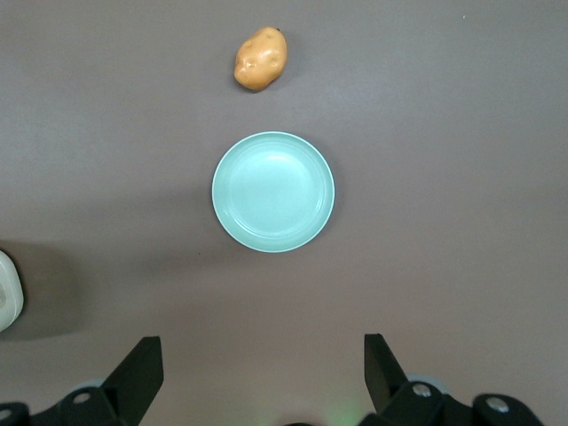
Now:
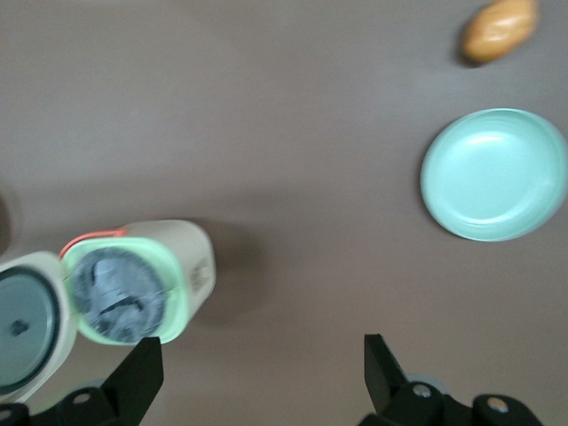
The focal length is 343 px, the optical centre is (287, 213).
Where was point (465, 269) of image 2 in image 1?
[265, 277]
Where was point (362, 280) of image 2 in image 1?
[173, 293]
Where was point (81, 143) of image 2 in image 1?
out of view
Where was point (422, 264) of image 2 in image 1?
[226, 274]
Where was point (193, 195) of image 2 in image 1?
out of view
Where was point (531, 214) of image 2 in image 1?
[311, 225]
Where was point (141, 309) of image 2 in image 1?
out of view
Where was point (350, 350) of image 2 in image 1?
[170, 360]
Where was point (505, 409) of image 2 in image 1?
on the gripper
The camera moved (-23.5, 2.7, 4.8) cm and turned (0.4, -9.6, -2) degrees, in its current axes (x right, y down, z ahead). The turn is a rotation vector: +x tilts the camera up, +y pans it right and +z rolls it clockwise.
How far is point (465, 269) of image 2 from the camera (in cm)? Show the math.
Same point in image 1: (265, 277)
Lens distortion: small
Without the rotation = (265, 277) rotated by (-0.4, 9.6, 2) degrees = (320, 280)
Parallax in x = 320 - 465 = -145 px
Pixels from centre = 320 - 287 = 33 px
Depth = (focal length × move right - pixels from centre × move ahead) / parallax = (343 × (-23.5) - 33 × 4.8) / (-145) = (-8060.5 - 158.4) / (-145) = -8218.9 / (-145) = 56.7 cm
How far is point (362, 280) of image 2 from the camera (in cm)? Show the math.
Same point in image 1: (173, 293)
Lens distortion: small
Without the rotation = (173, 293) rotated by (-0.4, 9.6, 2) degrees = (231, 289)
Parallax in x = 231 - 362 = -131 px
Pixels from centre = 231 - 287 = -56 px
Depth = (focal length × move right - pixels from centre × move ahead) / parallax = (343 × (-23.5) - (-56) × 4.8) / (-131) = (-8060.5 - (-268.8)) / (-131) = -7791.7 / (-131) = 59.5 cm
